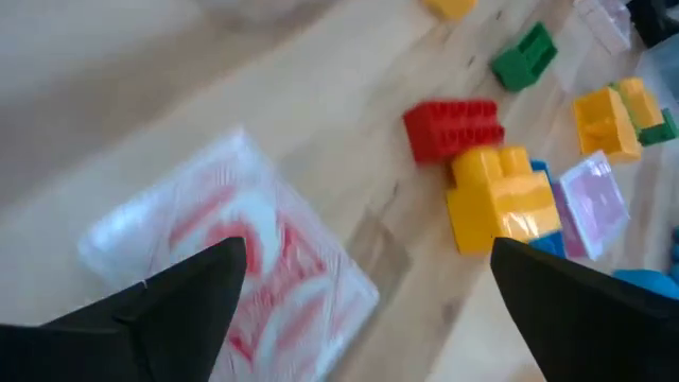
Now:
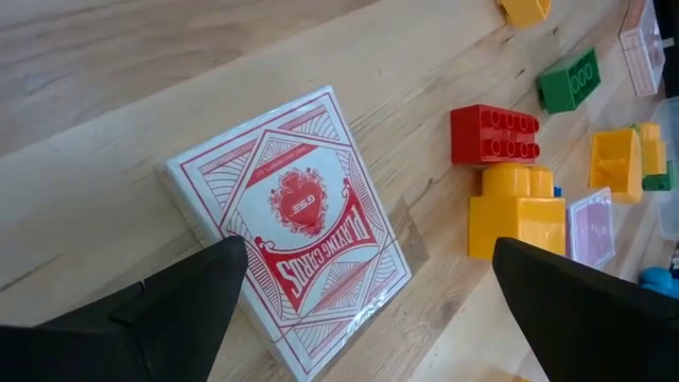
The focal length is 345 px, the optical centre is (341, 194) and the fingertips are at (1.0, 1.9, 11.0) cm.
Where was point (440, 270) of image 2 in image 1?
[431, 273]
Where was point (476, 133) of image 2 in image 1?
[430, 128]
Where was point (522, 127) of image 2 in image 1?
[477, 113]
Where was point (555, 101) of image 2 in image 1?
[514, 79]
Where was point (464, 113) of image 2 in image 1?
[414, 112]
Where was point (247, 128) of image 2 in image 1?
[159, 190]
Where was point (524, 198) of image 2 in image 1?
[498, 181]
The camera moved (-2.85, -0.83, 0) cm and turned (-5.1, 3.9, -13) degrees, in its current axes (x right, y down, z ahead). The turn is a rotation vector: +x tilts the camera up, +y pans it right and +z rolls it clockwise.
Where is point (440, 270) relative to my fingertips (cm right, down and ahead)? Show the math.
Match in image 1: (431, 273)
Lens distortion: small
Corrected for the turn = (431, 273) rotated by (5.1, -3.9, 13) degrees = (389, 256)
Parallax in x = 389 - 440 = -51 px
Pixels from centre = 389 - 341 = 48 px
Depth = (focal length * move right - pixels from centre * move ahead) / parallax = (345 * (-2.85) - 48 * 0) / (-51) = (-983.25 - 0) / (-51) = -983.25 / (-51) = 19.3 cm
Right of the camera = (x - centre x) * depth / focal length = (440 - 341) * 19.3 / 345 = 5.5 cm
Down from the camera = (y - centre y) * depth / focal length = (270 - 194) * 19.3 / 345 = 4.3 cm
From the fingertips = (right, down, depth) - fingertips = (5.5, 4.3, 19.3) - (1.0, 1.9, 11.0) = (4.5, 2.4, 8.3) cm
Between the fingers? no
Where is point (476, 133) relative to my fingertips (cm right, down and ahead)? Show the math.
Match in image 1: (430, 128)
Lens distortion: small
Corrected for the turn = (430, 128) rotated by (5.1, -3.9, 13) degrees = (423, 116)
Parallax in x = 423 - 476 = -53 px
Pixels from centre = 423 - 341 = 82 px
Depth = (focal length * move right - pixels from centre * move ahead) / parallax = (345 * (-2.85) - 82 * 0) / (-53) = (-983.25 - 0) / (-53) = -983.25 / (-53) = 18.6 cm
Right of the camera = (x - centre x) * depth / focal length = (476 - 341) * 18.6 / 345 = 7.3 cm
Down from the camera = (y - centre y) * depth / focal length = (133 - 194) * 18.6 / 345 = -3.3 cm
From the fingertips = (right, down, depth) - fingertips = (7.3, -3.3, 18.6) - (1.0, 1.9, 11.0) = (6.3, -5.2, 7.6) cm
Between the fingers? no
